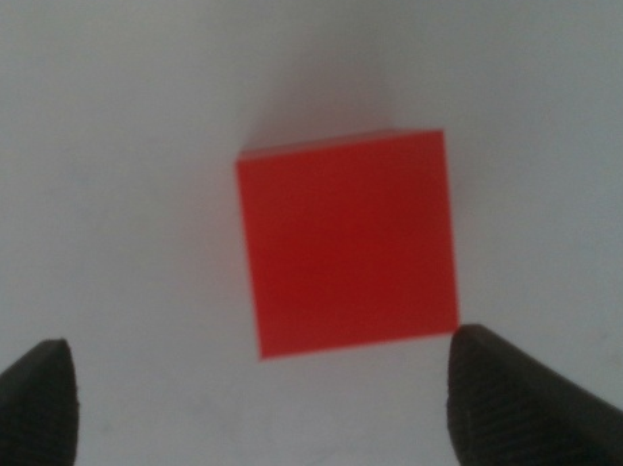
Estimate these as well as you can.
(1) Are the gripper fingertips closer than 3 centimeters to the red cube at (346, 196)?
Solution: no
